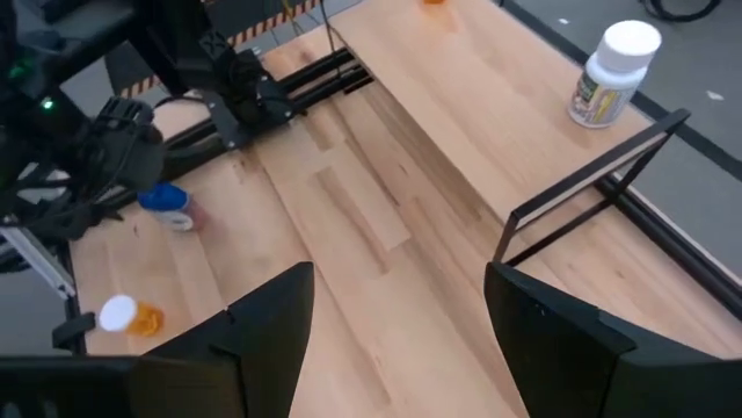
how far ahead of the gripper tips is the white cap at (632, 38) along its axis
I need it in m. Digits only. 0.260
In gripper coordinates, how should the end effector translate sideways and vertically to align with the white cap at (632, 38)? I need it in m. 0.218 right, 0.082 up
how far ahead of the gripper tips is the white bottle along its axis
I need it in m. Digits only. 0.259
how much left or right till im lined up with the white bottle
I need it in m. 0.209 right
